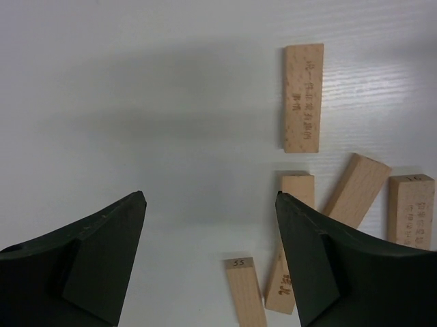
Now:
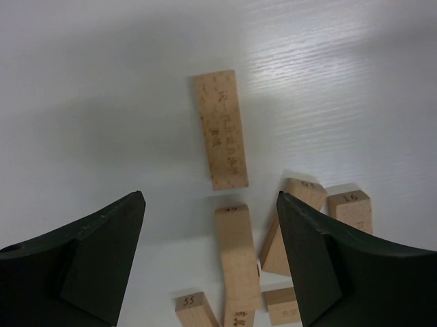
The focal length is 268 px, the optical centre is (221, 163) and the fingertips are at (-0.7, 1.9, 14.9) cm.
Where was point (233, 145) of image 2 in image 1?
[310, 112]
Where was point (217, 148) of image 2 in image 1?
[296, 113]
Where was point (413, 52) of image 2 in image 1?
out of view
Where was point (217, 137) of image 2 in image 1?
[298, 103]
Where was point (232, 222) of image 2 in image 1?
[297, 185]
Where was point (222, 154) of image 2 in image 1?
[300, 119]
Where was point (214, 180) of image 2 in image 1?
[288, 143]
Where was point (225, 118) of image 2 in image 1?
[308, 85]
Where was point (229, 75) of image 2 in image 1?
[318, 47]
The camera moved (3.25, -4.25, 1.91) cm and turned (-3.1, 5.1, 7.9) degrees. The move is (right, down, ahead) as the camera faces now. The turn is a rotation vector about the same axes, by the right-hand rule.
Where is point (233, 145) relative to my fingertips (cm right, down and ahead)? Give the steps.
Match in image 1: (310, 112)
Lens distortion: small
Without the rotation = (310, 112) rotated by (3.1, -5.1, -7.9) degrees = (277, 88)
Disparity in y = 88 - 145 = -57 px
Pixels from centre = 88 - 163 = -75 px
Depth = (focal length * move down - pixels from centre * move ahead) / disparity = (268 * (-4.25) - (-75) * 1.91) / (-57) = (-1139 - (-143.25)) / (-57) = -995.75 / (-57) = 17.5 cm
Right of the camera = (x - centre x) * depth / focal length = (233 - 221) * 17.5 / 268 = 0.8 cm
Down from the camera = (y - centre y) * depth / focal length = (145 - 163) * 17.5 / 268 = -1.2 cm
From the fingertips = (right, down, depth) - fingertips = (0.8, -1.2, 17.5) - (-0.7, 1.9, 14.9) = (1.5, -3.1, 2.6) cm
Between the fingers? no
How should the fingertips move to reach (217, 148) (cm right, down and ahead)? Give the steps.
Match in image 1: (296, 113)
Lens distortion: small
Without the rotation = (296, 113) rotated by (3.1, -5.1, -7.9) degrees = (263, 91)
Disparity in y = 91 - 148 = -57 px
Pixels from centre = 91 - 163 = -72 px
Depth = (focal length * move down - pixels from centre * move ahead) / disparity = (268 * (-4.25) - (-72) * 1.91) / (-57) = (-1139 - (-137.52)) / (-57) = -1001.48 / (-57) = 17.6 cm
Right of the camera = (x - centre x) * depth / focal length = (217 - 221) * 17.6 / 268 = -0.3 cm
Down from the camera = (y - centre y) * depth / focal length = (148 - 163) * 17.6 / 268 = -1.0 cm
From the fingertips = (right, down, depth) - fingertips = (-0.3, -1.0, 17.6) - (-0.7, 1.9, 14.9) = (0.4, -2.9, 2.7) cm
Between the fingers? no
